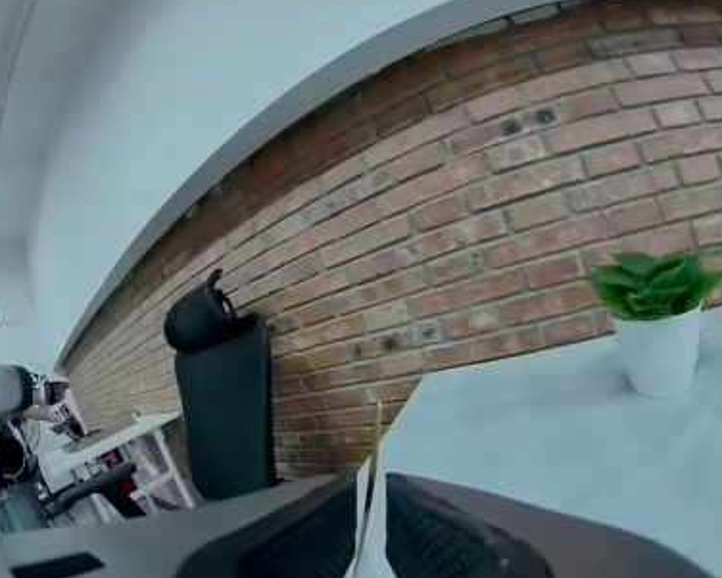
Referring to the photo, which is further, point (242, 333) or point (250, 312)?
point (250, 312)

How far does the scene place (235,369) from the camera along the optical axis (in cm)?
64.7

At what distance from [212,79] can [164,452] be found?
4.405 ft

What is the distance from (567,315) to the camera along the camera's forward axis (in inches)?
18.97

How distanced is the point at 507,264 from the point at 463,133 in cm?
27.9

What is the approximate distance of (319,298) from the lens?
2.375 ft

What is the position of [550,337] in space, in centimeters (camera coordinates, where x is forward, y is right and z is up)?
(49.8, 36.9, -8.6)

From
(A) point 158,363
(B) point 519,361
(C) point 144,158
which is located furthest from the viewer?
(A) point 158,363

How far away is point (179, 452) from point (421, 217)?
148.2 centimetres

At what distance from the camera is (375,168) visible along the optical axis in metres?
0.63

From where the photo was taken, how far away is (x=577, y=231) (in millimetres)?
466

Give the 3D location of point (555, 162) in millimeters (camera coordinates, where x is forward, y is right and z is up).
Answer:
(473, 363, 250)

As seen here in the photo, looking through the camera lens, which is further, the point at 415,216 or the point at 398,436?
the point at 415,216

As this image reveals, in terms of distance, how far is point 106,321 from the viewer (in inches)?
55.64

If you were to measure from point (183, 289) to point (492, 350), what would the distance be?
40.49 inches

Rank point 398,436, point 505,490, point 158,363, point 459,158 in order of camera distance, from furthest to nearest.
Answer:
point 158,363 → point 459,158 → point 398,436 → point 505,490

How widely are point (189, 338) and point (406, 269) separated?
618 mm

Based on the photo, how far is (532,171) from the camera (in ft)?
1.62

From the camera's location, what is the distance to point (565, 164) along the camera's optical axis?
18.31 inches

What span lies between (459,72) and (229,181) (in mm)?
678

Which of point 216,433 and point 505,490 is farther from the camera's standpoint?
point 216,433

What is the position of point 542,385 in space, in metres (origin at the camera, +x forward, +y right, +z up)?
(0.379, 0.277, -0.141)

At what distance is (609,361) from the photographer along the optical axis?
0.35 m
